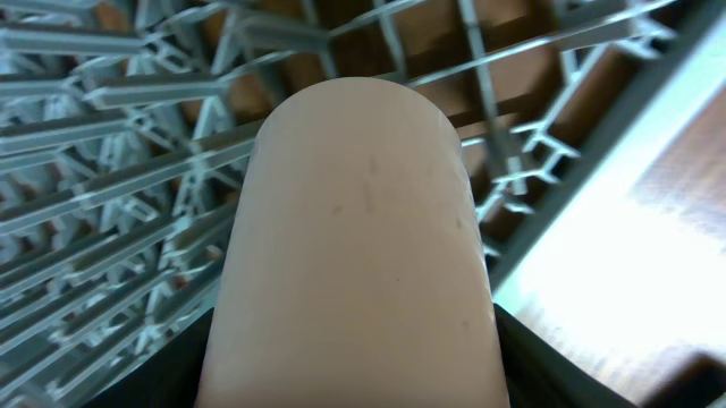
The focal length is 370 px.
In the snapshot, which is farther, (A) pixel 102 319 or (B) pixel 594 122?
(A) pixel 102 319

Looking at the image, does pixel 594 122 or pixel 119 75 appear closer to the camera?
pixel 594 122

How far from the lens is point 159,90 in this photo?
181 millimetres

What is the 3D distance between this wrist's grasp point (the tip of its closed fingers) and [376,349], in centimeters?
3.4

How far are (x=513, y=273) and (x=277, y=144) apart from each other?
149 mm

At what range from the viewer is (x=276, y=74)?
21.1 cm

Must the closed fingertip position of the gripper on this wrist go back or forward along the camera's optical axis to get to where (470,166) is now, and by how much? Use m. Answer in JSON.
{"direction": "forward", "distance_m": 0.108}

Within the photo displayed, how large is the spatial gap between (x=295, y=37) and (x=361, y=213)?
0.413 feet

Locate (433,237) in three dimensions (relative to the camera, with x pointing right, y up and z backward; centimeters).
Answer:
(1.6, -0.7, -7.7)

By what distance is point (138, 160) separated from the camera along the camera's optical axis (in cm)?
25.3

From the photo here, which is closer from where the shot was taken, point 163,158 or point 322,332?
point 322,332

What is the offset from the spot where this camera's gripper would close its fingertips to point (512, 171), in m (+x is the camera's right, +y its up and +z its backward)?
(0.067, 0.048, -0.065)

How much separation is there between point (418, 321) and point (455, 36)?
15.9 cm

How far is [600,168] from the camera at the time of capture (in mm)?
165

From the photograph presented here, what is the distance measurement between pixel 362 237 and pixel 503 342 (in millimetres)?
38

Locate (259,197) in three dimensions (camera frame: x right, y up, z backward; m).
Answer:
(-0.024, 0.001, -0.087)

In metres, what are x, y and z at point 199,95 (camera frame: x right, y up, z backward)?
(-0.092, 0.061, -0.211)

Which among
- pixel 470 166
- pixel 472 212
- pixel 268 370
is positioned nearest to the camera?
pixel 268 370

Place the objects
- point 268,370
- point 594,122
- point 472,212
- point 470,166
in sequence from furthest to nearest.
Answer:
point 470,166 > point 594,122 > point 472,212 > point 268,370

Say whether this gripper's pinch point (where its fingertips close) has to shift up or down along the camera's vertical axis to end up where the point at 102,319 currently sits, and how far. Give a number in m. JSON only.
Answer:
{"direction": "down", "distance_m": 0.041}

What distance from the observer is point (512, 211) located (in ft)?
0.656

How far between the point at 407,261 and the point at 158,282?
0.890 ft

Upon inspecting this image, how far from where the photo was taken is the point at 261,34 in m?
0.139

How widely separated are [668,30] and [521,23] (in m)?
0.058

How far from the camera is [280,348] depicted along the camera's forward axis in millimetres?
63

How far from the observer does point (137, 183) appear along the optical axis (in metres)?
0.200

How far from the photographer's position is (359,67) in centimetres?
19.9
